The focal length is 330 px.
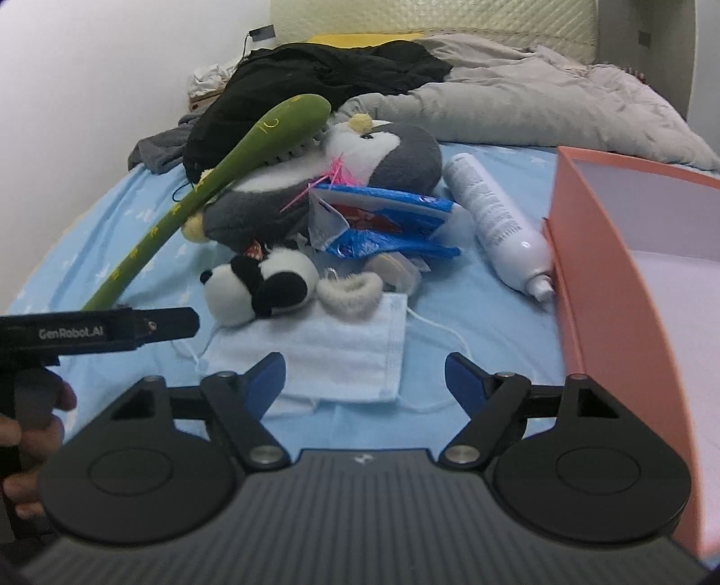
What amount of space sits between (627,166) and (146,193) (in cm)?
82.8

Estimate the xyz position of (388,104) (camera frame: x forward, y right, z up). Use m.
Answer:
(0.514, 0.039, 0.297)

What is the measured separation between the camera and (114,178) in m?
1.17

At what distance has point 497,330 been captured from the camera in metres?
0.26

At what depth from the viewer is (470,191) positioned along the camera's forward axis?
0.35 m

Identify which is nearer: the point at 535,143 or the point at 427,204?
the point at 427,204

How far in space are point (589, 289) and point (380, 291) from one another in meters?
0.16

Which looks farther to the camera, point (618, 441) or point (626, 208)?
point (626, 208)

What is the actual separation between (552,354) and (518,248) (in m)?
0.10

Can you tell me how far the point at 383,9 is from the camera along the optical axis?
132.0 centimetres

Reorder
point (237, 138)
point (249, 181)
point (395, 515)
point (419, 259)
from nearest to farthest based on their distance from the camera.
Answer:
point (395, 515), point (419, 259), point (249, 181), point (237, 138)

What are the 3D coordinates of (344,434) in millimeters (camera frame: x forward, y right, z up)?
(211, -14, -106)

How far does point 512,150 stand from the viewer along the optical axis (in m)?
0.50

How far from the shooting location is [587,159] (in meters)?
0.26

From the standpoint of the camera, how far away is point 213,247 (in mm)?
408

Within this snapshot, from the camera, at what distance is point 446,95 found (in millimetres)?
505

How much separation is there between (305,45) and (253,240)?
0.49 metres

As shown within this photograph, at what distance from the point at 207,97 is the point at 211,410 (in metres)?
1.96

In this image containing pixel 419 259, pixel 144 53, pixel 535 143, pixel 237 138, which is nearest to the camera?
pixel 419 259

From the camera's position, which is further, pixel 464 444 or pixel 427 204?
pixel 427 204

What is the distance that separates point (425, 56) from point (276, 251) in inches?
30.76

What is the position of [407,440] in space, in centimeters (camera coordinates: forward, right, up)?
(20.3, 2.8, -10.8)

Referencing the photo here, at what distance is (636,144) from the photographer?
17.13 inches
